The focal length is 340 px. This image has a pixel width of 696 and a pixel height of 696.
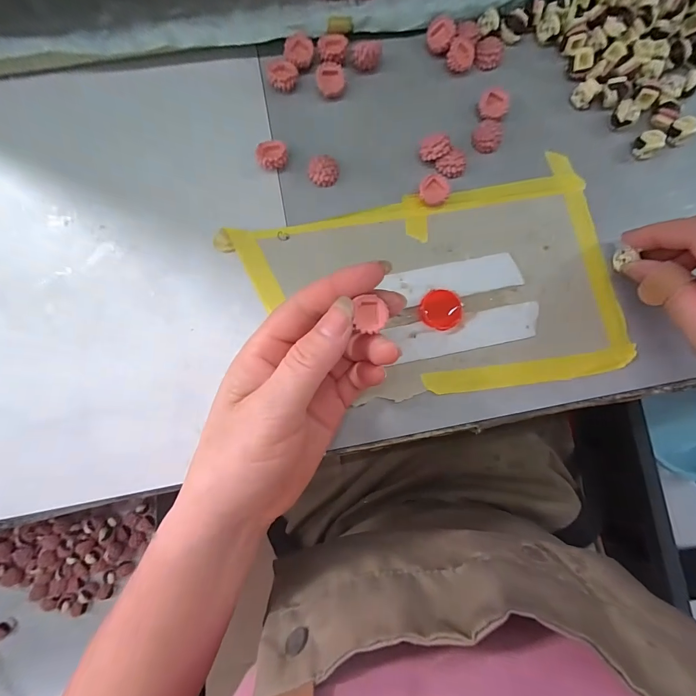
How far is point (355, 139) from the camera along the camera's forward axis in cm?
23.7

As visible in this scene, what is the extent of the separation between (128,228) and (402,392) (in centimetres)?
21.1

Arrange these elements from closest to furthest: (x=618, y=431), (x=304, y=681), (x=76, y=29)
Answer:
(x=304, y=681), (x=76, y=29), (x=618, y=431)

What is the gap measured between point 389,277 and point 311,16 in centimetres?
18.4

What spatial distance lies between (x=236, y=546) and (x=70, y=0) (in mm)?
354

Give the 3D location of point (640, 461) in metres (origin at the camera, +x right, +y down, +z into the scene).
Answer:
(0.364, 0.140, 0.425)

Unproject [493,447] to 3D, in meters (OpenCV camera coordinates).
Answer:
(0.137, 0.094, 0.322)

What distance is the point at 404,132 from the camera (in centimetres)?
23.8

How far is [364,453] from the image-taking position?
1.119 ft

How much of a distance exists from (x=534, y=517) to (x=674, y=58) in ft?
1.25

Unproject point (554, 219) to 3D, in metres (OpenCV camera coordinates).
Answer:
(0.143, -0.088, 0.236)

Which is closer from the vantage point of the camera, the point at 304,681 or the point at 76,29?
the point at 304,681

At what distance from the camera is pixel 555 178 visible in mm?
240

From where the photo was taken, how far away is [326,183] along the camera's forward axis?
23.1 cm

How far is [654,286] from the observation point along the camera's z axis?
0.21 m

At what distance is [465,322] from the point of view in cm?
22.3

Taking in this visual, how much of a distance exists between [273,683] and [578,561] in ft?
0.57

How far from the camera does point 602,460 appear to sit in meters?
0.49

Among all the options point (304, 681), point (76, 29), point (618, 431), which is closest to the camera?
point (304, 681)

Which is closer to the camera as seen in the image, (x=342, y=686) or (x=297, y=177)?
(x=342, y=686)

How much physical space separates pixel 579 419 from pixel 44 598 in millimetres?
794

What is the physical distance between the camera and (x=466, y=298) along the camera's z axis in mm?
226

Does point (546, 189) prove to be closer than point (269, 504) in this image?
No
